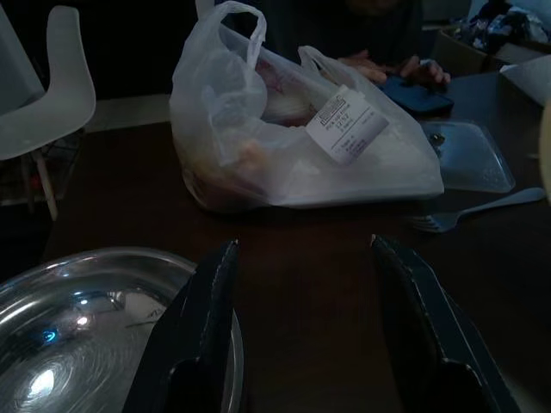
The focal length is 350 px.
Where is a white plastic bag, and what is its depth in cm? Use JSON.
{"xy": [244, 163], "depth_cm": 31.3}
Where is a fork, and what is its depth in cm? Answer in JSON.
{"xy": [439, 223], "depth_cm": 34.0}
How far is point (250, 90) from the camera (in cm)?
35.8
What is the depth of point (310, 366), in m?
0.235
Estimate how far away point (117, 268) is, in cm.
22.5
